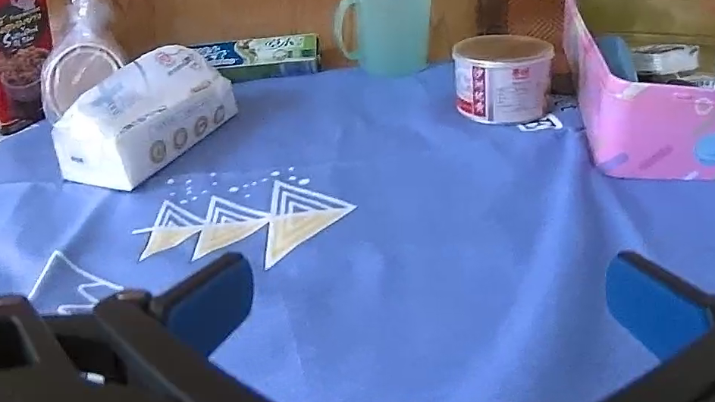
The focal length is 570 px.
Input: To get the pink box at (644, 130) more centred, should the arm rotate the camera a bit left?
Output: no
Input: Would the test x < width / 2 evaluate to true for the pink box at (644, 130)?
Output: no
